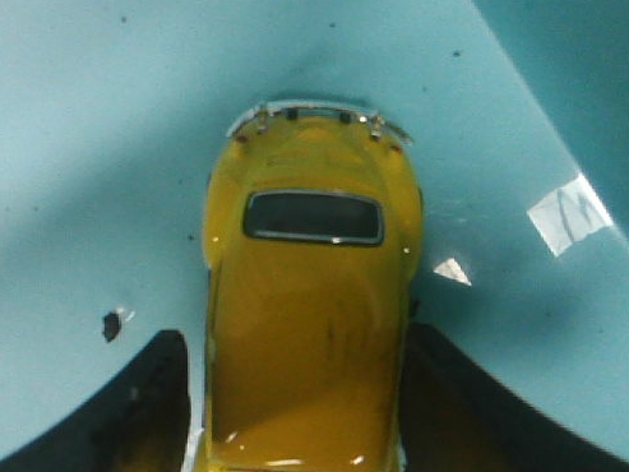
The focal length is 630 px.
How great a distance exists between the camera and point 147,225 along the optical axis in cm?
14.3

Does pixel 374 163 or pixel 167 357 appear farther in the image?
pixel 374 163

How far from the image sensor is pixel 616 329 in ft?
0.476

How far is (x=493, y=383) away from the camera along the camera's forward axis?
0.091 metres

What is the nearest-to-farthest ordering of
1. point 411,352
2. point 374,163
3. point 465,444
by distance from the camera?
point 465,444
point 411,352
point 374,163

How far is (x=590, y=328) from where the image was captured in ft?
0.476

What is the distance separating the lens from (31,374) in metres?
0.148

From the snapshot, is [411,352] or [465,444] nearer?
[465,444]

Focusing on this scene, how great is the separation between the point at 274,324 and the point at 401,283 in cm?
2.5

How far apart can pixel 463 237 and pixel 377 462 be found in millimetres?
56

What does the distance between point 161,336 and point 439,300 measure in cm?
6.6

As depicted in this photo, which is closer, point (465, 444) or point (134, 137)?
point (465, 444)

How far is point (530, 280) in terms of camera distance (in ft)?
0.472

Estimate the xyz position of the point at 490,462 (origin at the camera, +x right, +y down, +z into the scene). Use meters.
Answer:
(0.019, 0.025, 0.071)

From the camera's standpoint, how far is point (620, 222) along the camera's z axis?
0.141 meters

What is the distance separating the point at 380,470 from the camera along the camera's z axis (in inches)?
4.32

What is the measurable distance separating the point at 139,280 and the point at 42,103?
4.5 centimetres

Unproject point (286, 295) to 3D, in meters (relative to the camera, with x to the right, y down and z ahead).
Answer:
(-0.005, 0.010, 0.109)

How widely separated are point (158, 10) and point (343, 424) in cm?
9.4

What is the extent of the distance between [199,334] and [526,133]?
0.282 ft

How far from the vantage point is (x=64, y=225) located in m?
0.143

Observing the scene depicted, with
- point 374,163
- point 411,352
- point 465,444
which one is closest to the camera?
point 465,444

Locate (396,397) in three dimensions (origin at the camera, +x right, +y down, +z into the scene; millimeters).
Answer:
(14, 27, 109)
